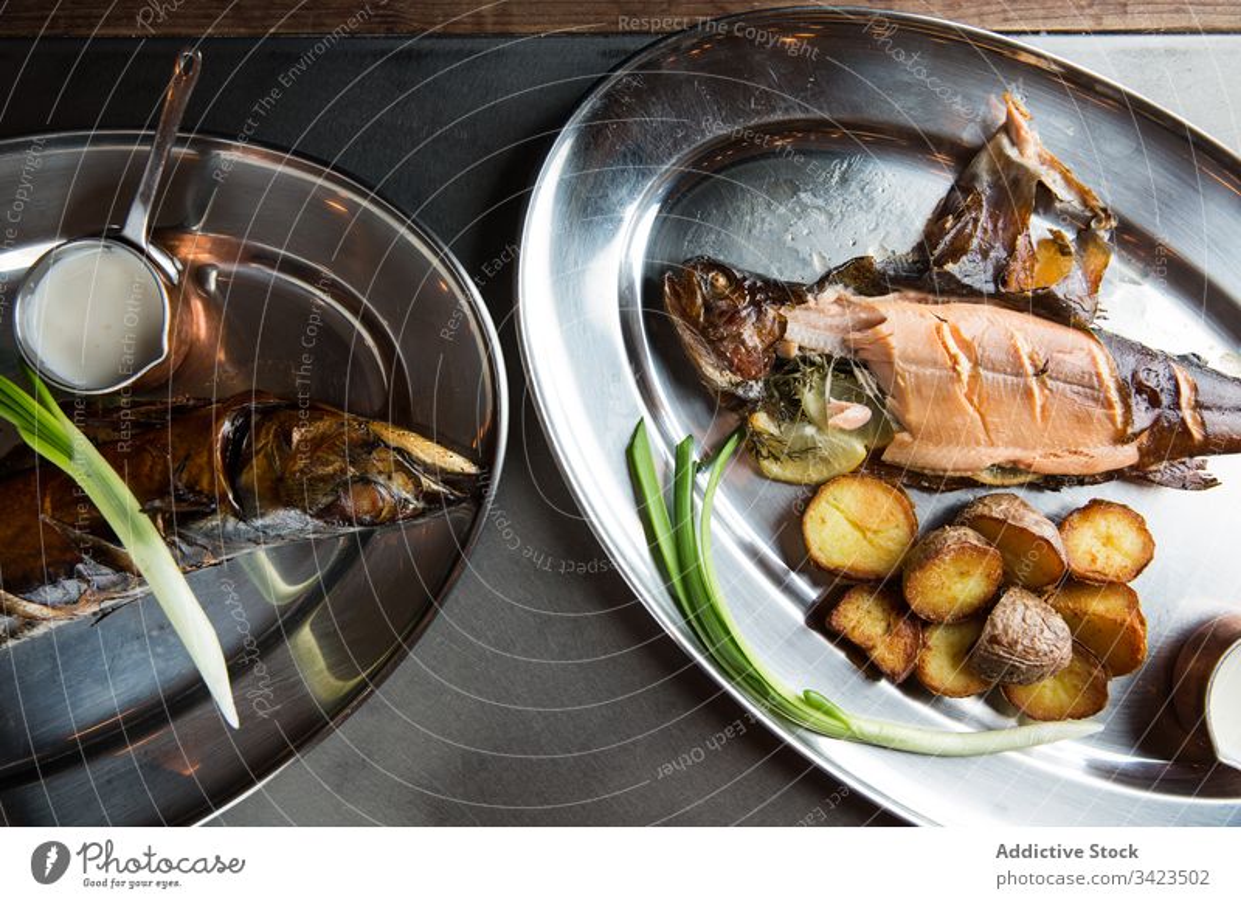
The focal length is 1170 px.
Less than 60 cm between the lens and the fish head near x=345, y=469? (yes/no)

yes

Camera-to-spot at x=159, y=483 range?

38.1 cm

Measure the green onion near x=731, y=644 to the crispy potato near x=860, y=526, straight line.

6.4 cm

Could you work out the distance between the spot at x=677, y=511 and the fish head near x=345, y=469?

12.5 cm

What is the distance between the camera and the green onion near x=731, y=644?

42.1 cm

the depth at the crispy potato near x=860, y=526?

42.9 cm

